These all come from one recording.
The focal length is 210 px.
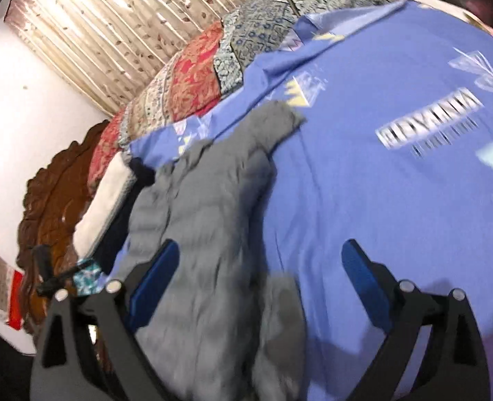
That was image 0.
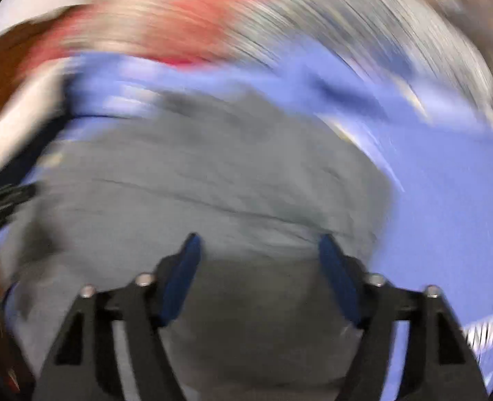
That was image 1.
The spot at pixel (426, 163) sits 19.9cm from the camera.
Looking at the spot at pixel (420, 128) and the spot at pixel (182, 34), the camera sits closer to the spot at pixel (420, 128).
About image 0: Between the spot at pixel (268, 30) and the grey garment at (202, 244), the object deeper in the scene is the spot at pixel (268, 30).
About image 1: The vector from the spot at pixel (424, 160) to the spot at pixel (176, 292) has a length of 30.1cm.
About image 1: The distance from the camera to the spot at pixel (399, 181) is 19.4cm.
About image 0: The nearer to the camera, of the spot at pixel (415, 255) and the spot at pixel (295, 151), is the spot at pixel (415, 255).
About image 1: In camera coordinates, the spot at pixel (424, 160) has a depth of 20.1cm.
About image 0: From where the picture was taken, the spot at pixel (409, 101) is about 19.8cm away.
